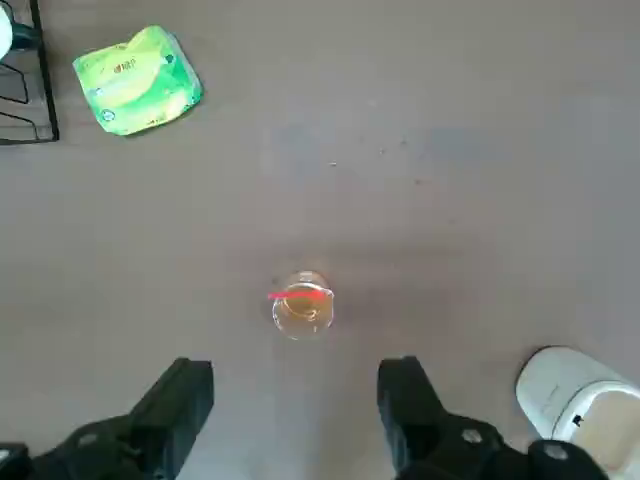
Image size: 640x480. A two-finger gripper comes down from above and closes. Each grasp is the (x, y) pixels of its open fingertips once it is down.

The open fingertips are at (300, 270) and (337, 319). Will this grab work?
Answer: Yes

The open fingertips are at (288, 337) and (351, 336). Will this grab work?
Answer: No

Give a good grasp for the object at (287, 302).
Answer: [[272, 319], [335, 322]]

